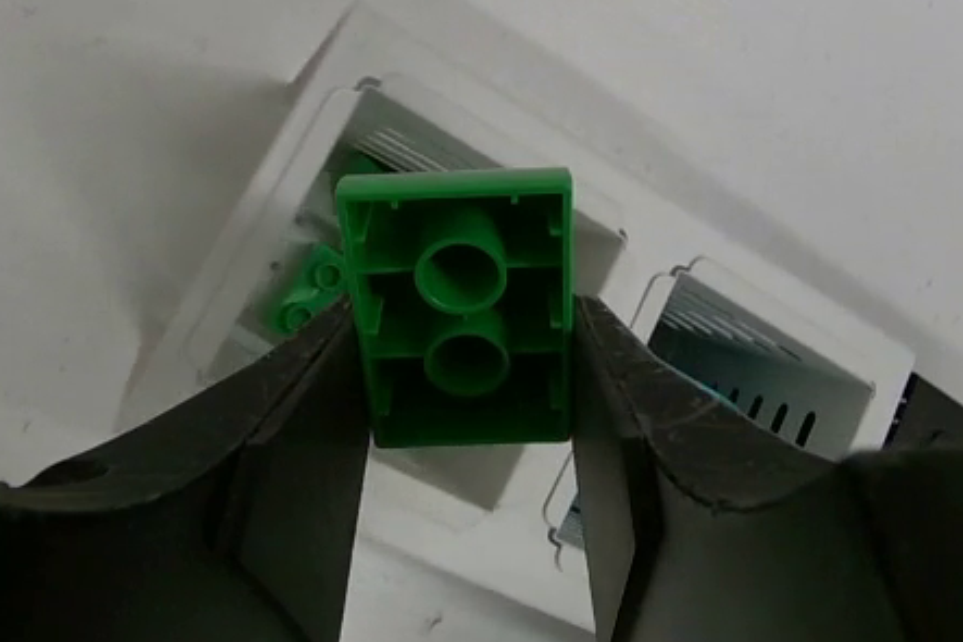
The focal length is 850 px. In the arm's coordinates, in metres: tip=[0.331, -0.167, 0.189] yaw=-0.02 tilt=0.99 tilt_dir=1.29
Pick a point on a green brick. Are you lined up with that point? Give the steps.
Green brick: pixel (457, 260)
Spot straight below the gripper: (466, 311)
Error right in the picture ≈ -0.008 m
Error up in the picture ≈ 0.009 m
Picture right, in the arm's axes = (cos(yaw), sin(yaw)) = (cos(-0.02), sin(-0.02)) = (1.000, -0.020)
Picture up, in the arm's axes = (-sin(yaw), cos(yaw)) = (0.020, 1.000)
Move = error right * picture right + error up * picture up = -0.008 * (1.000, -0.020) + 0.009 * (0.020, 1.000) = (-0.008, 0.009) m
Goal = tip + move = (0.331, -0.167) + (-0.008, 0.009) = (0.323, -0.158) m
Length of the move = sqrt((-0.008)^2 + 0.009^2) = 0.012 m
Lined up (within 0.02 m)? 0.012 < 0.02, so yes
